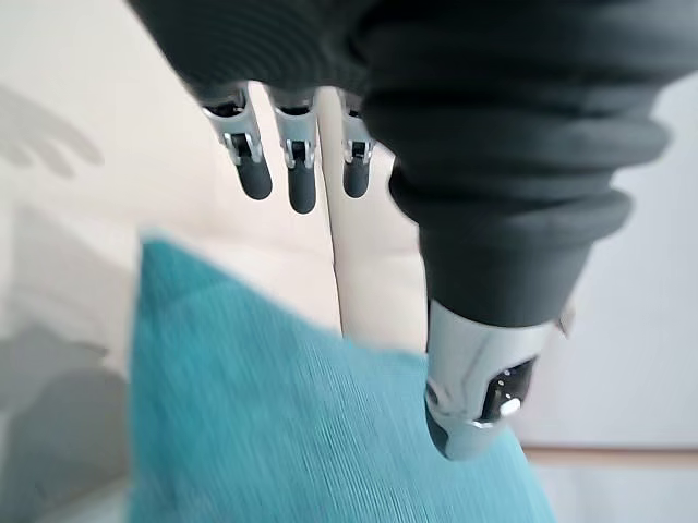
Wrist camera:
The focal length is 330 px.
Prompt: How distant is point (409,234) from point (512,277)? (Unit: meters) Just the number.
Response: 0.511

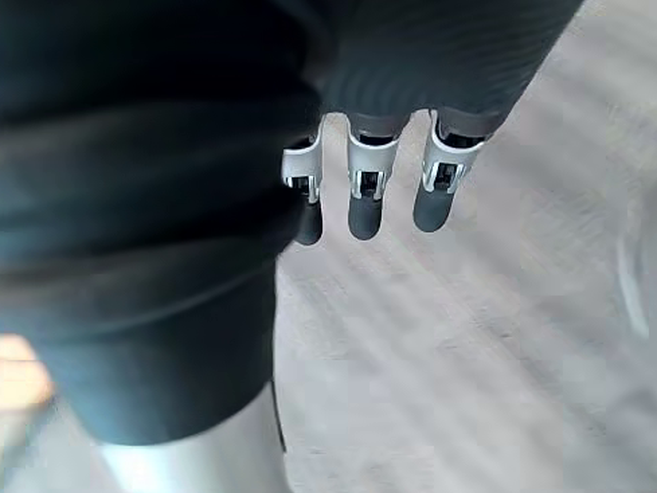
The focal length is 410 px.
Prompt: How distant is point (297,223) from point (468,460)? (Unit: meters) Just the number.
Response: 0.588

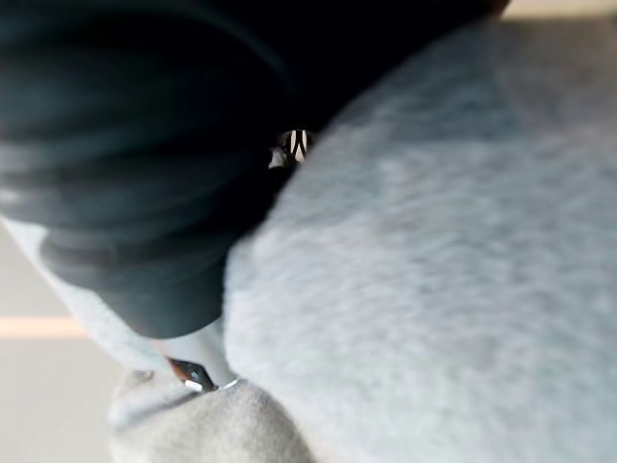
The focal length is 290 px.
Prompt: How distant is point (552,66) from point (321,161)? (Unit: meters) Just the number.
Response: 0.052

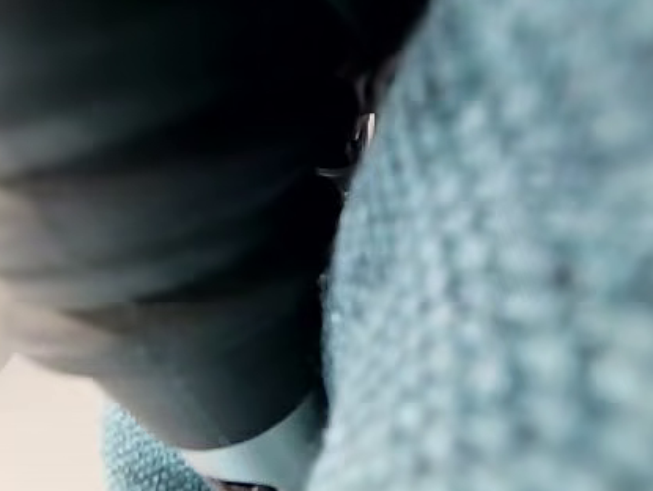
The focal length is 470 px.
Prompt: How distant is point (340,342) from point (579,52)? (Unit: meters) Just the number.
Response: 0.050

